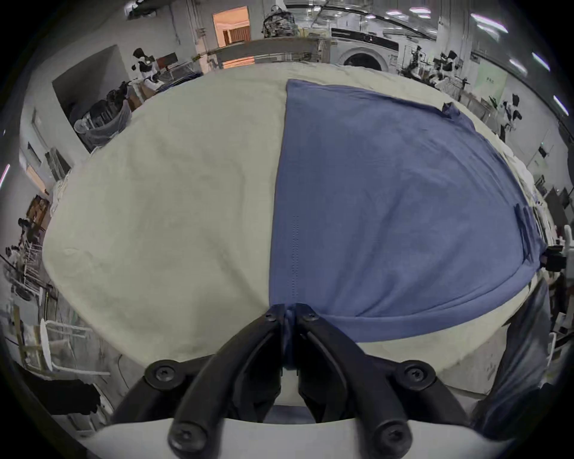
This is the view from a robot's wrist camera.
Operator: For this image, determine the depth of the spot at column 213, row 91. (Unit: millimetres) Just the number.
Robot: 315
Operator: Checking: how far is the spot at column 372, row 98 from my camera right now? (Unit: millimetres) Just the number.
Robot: 248
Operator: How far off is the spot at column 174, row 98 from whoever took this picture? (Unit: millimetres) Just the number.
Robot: 343
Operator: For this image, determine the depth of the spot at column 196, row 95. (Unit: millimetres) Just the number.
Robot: 318
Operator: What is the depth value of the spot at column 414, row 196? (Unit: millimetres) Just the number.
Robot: 173
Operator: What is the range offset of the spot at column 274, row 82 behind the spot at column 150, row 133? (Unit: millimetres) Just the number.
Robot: 78
